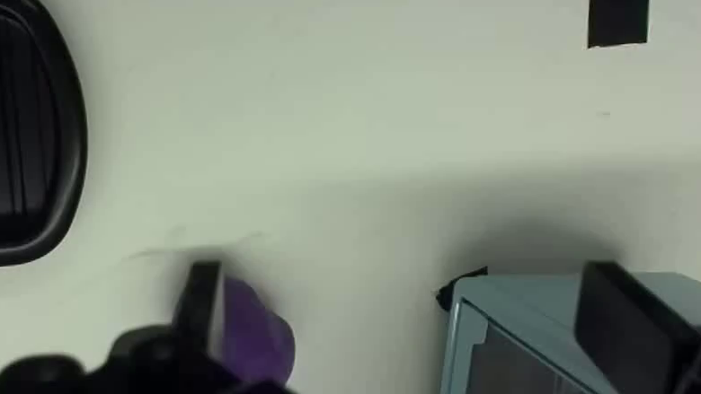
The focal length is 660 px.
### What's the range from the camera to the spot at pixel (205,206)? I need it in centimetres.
41.1

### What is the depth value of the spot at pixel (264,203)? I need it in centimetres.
42.5

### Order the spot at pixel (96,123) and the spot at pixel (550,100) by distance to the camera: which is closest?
spot at pixel (96,123)

